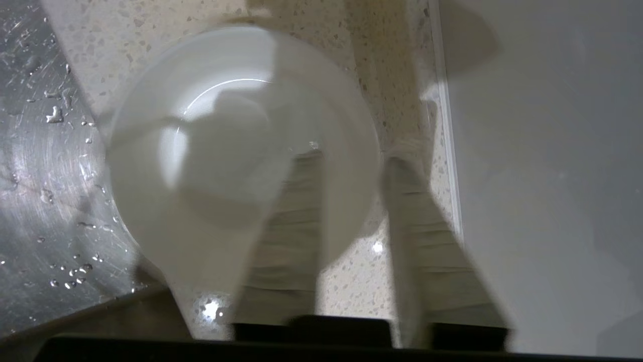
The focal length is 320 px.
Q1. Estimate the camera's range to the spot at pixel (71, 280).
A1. 36.8 centimeters.

